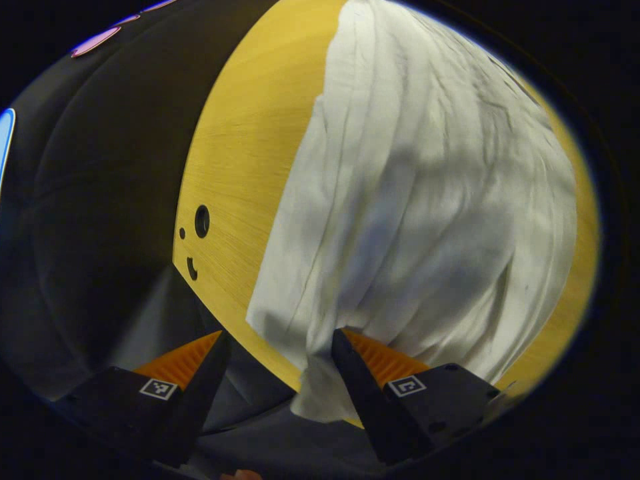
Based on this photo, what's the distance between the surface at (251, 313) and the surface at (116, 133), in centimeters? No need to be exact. 37 cm
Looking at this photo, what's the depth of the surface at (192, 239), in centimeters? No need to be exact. 34 cm
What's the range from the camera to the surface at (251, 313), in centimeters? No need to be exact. 23 cm
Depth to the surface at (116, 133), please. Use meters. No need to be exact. 0.17 m
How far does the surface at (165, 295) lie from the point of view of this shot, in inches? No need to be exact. 15 in
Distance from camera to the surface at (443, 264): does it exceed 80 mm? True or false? true
